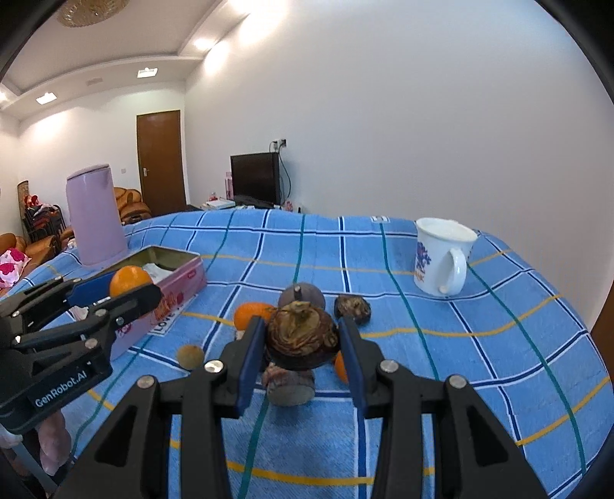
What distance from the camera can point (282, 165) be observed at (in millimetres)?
1869

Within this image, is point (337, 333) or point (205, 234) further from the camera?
point (205, 234)

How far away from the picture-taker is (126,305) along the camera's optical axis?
0.109 metres

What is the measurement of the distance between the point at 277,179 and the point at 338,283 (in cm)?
164.7

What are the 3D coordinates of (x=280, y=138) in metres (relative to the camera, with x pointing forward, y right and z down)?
(1.820, -0.170, -1.066)

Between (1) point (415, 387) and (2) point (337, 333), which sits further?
(2) point (337, 333)

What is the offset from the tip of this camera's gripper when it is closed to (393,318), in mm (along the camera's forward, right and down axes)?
(128, 109, 29)

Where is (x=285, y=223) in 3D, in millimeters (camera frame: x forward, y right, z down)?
(456, -29, -78)

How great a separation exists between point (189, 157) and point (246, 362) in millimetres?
4474

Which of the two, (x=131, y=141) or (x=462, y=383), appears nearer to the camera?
(x=462, y=383)

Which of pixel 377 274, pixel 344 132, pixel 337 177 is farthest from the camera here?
pixel 337 177

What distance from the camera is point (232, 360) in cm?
8.4

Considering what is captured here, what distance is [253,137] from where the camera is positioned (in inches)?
82.25

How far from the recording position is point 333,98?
4.325 ft

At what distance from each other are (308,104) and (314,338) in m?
1.843

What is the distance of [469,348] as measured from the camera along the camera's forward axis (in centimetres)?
20.2

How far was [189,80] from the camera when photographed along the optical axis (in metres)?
2.973

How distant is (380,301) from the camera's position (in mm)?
294

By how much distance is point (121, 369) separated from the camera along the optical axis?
0.178 meters

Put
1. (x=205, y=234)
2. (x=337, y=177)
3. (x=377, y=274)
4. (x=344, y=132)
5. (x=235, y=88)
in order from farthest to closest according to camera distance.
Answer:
1. (x=235, y=88)
2. (x=337, y=177)
3. (x=344, y=132)
4. (x=205, y=234)
5. (x=377, y=274)

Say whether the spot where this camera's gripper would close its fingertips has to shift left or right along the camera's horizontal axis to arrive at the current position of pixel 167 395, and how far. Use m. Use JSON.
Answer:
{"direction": "left", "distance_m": 0.048}

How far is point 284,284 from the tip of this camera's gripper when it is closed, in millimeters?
212

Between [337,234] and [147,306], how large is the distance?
35.2cm

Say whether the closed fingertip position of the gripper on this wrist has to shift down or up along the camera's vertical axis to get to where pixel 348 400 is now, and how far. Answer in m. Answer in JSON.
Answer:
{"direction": "down", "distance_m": 0.078}

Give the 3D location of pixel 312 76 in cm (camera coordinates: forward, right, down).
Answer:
(135.8, 9.0, -139.4)

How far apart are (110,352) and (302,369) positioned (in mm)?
99

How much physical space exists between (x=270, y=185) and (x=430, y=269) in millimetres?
1772
